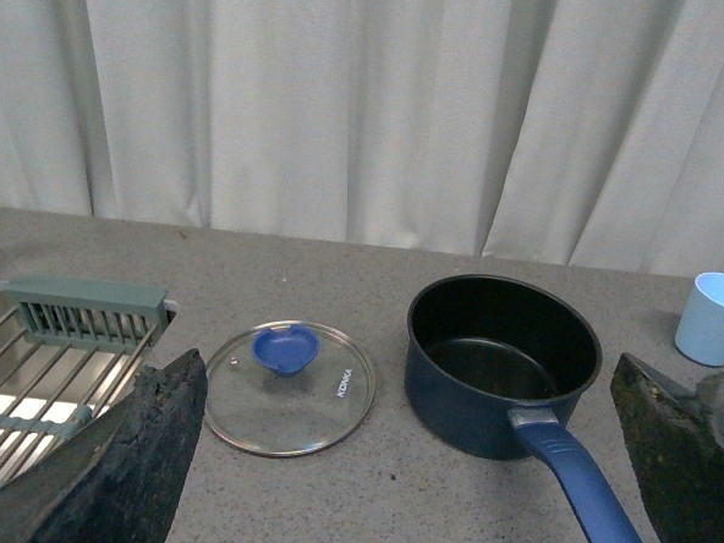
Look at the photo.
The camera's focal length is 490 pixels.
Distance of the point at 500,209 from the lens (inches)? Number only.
26.0
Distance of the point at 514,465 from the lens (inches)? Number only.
16.4
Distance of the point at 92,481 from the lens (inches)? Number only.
2.5
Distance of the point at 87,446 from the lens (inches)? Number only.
2.7
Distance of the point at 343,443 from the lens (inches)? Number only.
16.8
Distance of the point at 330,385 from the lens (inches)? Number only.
18.9
